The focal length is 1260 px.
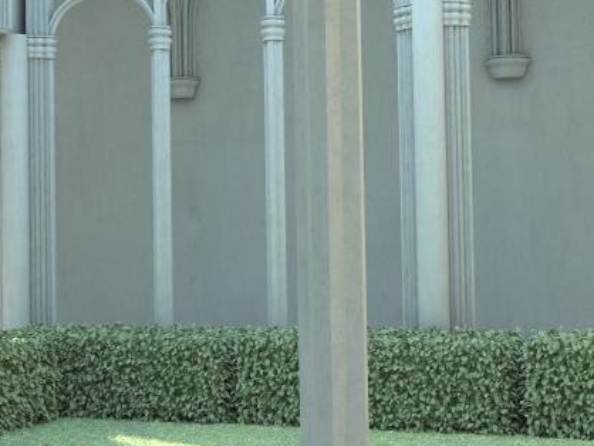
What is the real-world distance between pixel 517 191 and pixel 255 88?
12.7 feet

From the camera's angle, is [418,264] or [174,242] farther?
[174,242]

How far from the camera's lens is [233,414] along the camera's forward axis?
38.9 ft

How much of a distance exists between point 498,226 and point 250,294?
353 centimetres

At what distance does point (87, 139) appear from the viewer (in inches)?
719

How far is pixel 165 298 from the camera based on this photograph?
13.2 m

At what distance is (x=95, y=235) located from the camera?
717 inches

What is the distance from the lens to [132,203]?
18.0m

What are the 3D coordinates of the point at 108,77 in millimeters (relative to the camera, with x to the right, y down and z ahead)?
(-2733, -2113, 18143)

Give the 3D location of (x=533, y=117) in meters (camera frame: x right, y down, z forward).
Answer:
(3.00, -1.35, 16.10)

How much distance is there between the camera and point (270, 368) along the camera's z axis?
38.2 ft

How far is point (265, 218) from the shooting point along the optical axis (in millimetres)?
17322

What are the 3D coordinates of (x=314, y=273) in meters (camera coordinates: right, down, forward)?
(0.05, 0.15, 3.68)

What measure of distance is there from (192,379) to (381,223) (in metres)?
5.35

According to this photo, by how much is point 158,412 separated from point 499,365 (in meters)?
3.33

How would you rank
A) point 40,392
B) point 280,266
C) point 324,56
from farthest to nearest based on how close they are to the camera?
point 280,266
point 40,392
point 324,56

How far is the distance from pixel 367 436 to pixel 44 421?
8.87m

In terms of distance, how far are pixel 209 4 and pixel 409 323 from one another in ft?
23.2

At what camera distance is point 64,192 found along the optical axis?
60.3 ft

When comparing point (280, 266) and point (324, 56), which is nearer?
point (324, 56)

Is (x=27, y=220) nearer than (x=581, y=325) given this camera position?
Yes

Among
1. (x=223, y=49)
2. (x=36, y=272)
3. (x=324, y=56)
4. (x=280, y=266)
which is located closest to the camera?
(x=324, y=56)

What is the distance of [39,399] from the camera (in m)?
12.1
